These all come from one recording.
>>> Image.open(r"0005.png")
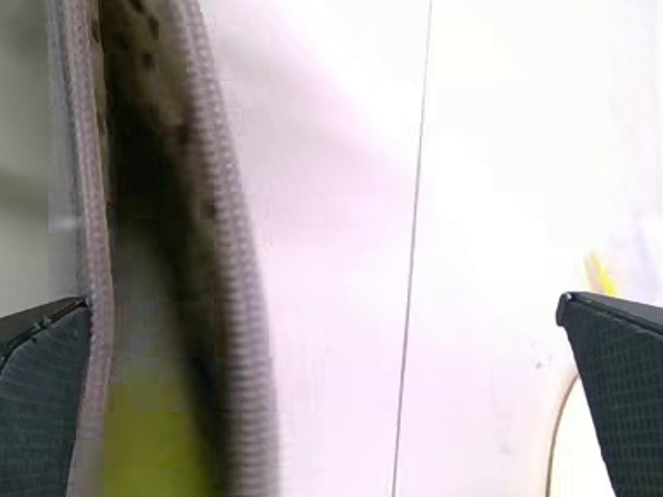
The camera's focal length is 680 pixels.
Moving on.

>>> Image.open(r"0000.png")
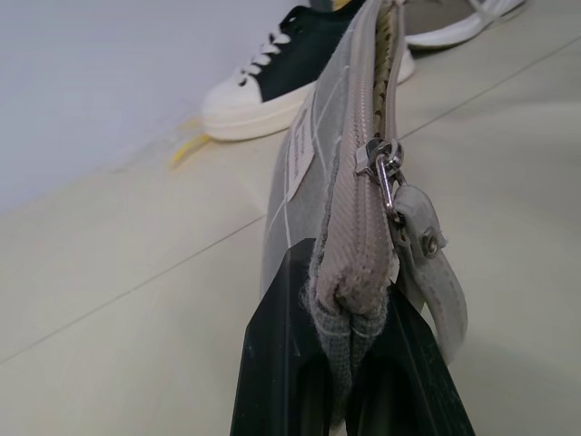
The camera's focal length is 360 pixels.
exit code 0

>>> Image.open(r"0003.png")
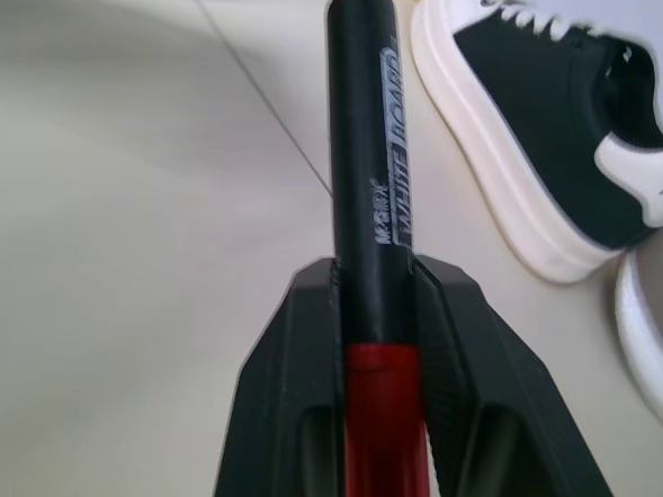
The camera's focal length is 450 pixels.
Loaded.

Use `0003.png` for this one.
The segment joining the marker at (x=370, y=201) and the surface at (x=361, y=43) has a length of 4 centimetres.
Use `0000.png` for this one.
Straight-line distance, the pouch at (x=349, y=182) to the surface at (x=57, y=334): 25 centimetres.
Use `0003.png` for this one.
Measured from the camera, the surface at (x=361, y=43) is 10 centimetres away.
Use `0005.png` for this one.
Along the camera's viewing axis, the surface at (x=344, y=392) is 26 centimetres out.
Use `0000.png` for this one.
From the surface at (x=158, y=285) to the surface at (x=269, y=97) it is 24 centimetres.
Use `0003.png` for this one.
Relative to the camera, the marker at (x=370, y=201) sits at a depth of 9 centimetres.
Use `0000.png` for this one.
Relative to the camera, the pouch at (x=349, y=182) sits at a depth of 7 centimetres.
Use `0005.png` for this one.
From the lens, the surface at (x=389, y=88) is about 33 centimetres away.
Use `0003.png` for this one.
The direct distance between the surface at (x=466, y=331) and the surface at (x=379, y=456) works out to 3 centimetres.
